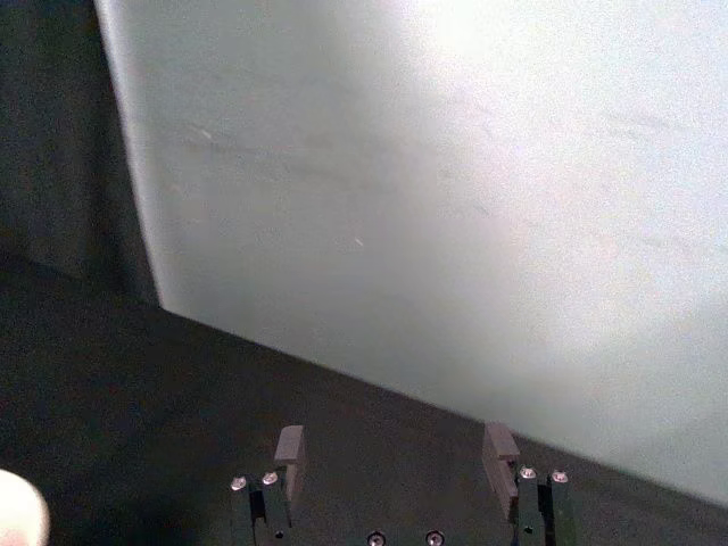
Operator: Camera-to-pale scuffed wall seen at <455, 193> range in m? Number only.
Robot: 0.67
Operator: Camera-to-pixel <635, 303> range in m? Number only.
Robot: 0.63
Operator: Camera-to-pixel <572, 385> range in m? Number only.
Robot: 0.71
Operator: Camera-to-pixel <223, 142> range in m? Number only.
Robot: 0.81
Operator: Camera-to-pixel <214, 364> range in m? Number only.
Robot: 0.49
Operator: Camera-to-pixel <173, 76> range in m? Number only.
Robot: 0.81
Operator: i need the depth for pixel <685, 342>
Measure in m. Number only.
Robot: 0.62
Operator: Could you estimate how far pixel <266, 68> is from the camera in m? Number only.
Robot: 0.73
